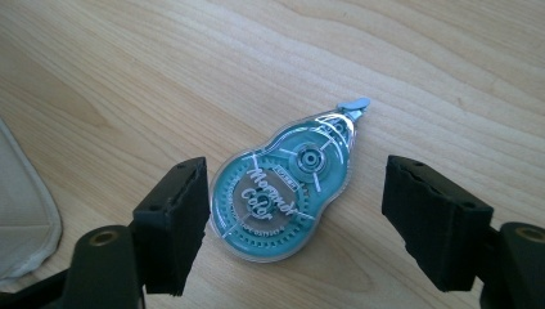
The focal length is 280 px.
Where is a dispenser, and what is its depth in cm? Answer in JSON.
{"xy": [289, 187], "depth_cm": 12.6}
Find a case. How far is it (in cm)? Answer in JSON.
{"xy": [22, 213], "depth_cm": 13.4}
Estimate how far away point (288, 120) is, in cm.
14.4
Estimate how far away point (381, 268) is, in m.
0.130
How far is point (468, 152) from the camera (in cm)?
13.8
